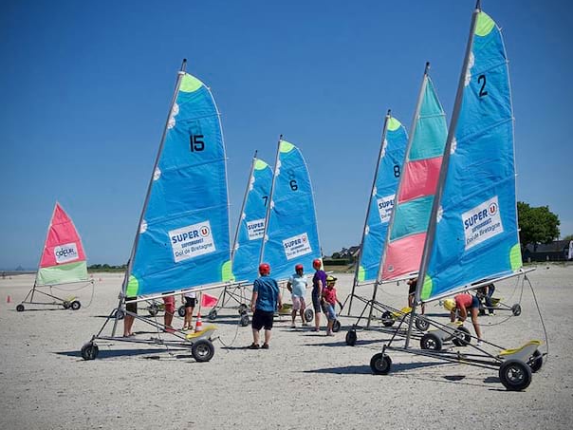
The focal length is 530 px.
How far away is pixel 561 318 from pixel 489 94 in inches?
327

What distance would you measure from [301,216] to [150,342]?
30.7ft

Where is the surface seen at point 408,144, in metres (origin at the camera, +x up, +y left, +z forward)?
(1.62, -2.81, 12.11)

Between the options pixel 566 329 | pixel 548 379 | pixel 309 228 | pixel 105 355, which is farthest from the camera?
pixel 309 228

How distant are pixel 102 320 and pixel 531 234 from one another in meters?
70.6

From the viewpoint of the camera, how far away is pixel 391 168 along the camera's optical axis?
14.7 meters

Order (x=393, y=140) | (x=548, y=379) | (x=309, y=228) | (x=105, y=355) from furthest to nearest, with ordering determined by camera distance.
(x=309, y=228)
(x=393, y=140)
(x=105, y=355)
(x=548, y=379)

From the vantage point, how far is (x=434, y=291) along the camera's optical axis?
791cm

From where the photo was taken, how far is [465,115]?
26.5ft

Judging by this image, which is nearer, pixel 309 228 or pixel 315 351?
pixel 315 351

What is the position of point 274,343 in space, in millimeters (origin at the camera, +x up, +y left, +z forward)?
(-2783, 258, 11482)

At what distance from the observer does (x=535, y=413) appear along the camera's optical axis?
18.4 feet

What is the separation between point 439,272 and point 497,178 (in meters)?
1.87

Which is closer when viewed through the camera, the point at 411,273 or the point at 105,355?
the point at 105,355

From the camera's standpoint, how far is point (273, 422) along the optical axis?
17.9ft

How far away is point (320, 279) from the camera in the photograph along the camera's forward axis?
496 inches

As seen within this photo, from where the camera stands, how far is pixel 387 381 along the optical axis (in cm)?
745

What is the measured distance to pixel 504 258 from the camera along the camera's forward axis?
332 inches

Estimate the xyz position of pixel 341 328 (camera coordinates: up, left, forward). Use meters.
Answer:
(-2.97, -1.42, 13.78)

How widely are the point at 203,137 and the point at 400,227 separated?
474 centimetres

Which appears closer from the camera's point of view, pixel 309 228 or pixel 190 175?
pixel 190 175

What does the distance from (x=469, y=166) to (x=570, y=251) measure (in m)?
70.5

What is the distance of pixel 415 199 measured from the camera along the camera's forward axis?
11976 mm
